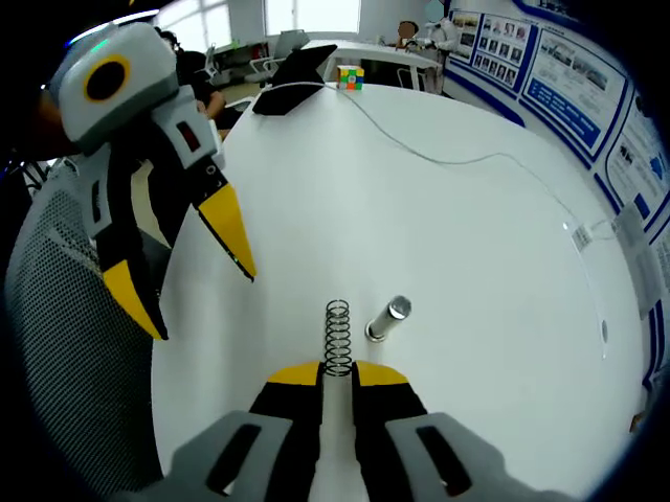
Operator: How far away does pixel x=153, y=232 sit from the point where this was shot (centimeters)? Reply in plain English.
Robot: Looking through the camera, pixel x=153, y=232 is about 98.0 centimeters away.
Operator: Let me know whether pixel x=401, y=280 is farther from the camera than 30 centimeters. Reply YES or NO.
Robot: NO.
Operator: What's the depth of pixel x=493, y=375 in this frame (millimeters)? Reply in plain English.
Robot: Pixel x=493, y=375 has a depth from the camera of 128 millimeters.
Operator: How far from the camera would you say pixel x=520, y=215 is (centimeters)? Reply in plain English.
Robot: The camera sees pixel x=520, y=215 at a depth of 22.3 centimeters.
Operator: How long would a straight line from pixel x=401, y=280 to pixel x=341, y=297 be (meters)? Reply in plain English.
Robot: The segment joining pixel x=401, y=280 and pixel x=341, y=297 has a length of 0.050 meters.
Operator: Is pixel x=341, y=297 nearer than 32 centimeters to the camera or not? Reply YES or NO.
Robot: YES.
